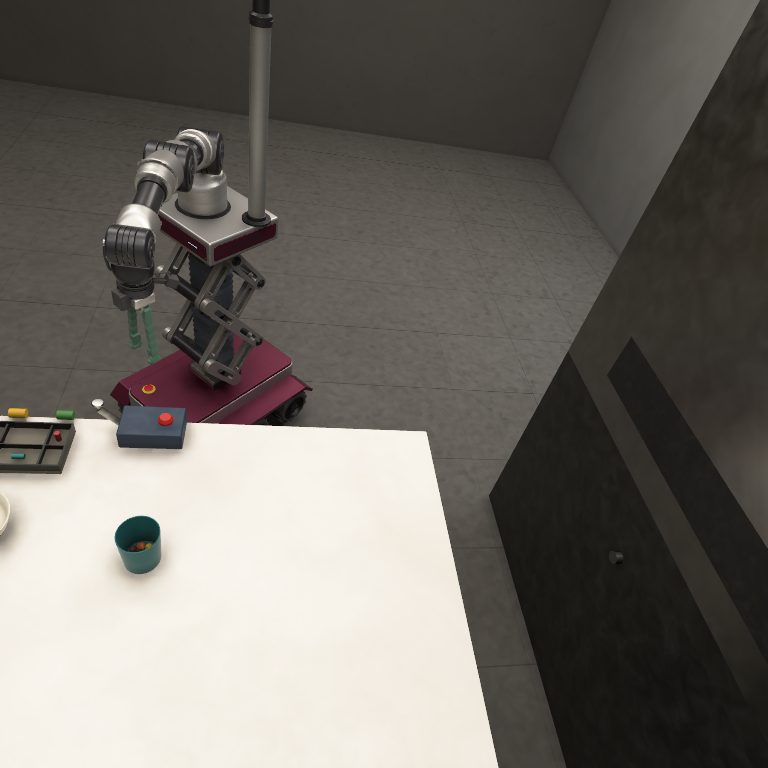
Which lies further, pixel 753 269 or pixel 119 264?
pixel 753 269

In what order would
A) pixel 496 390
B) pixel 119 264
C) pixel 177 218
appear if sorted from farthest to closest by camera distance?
pixel 496 390 → pixel 177 218 → pixel 119 264

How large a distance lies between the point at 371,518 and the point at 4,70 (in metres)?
5.191

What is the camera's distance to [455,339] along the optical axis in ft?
10.625

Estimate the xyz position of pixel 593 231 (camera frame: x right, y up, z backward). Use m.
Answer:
(1.695, 1.234, -4.601)

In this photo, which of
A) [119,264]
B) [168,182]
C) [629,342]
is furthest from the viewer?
[629,342]

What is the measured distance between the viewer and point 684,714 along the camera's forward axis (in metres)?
1.318

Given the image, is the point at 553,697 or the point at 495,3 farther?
the point at 495,3

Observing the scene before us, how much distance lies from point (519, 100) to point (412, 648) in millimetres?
5181

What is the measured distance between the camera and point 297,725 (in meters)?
0.977

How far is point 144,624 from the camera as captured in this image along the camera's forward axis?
1.046 m

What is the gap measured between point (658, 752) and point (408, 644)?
790mm

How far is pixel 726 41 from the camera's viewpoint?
341.5 centimetres

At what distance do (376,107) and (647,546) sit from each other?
462.1 cm

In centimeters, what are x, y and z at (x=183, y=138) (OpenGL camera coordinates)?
(-52.6, 64.4, -149.2)

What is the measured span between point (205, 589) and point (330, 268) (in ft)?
8.679

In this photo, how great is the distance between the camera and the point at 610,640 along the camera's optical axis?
1.601 metres

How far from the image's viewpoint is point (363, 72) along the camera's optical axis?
4810mm

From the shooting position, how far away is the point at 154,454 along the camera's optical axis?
1.311m

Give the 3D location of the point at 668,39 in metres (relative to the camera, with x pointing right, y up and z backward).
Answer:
(1.964, 2.378, -3.925)

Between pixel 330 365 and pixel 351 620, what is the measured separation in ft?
6.115

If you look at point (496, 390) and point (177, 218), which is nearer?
point (177, 218)

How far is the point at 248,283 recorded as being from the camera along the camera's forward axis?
6.619ft
